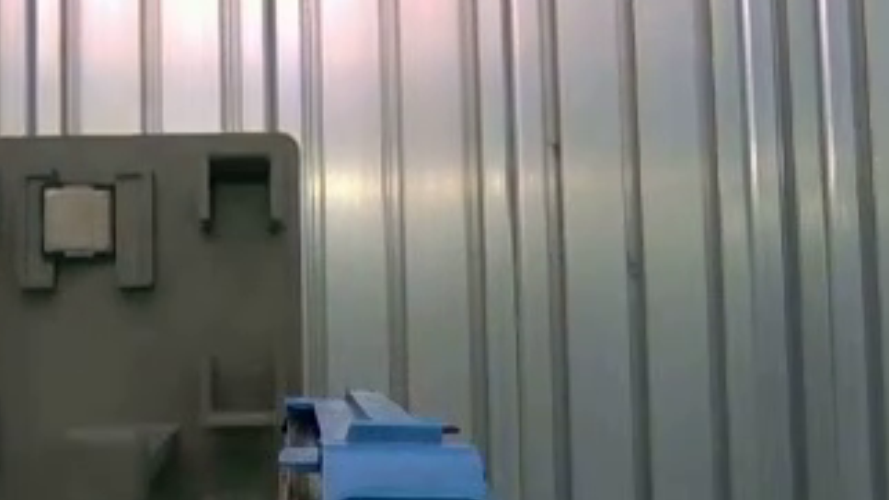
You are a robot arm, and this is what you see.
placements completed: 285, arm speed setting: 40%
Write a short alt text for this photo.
A blue gripper part in front of a dark grey panel with a small pale square piece on it, against a ridged metallic background.
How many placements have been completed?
285 placements
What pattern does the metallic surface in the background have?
It has ridges and grooves running up and down, making a pattern of vertical stripes.
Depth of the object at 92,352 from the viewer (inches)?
approx. 20.9 inches
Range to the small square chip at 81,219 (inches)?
approx. 20.7 inches
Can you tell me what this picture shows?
It shows a dark grey panel with raised brackets and a small pale square piece on the left, a blue part at the bottom, and a shiny ridged metallic surface behind them.
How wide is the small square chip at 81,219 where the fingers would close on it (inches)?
approx. 1.3 inches
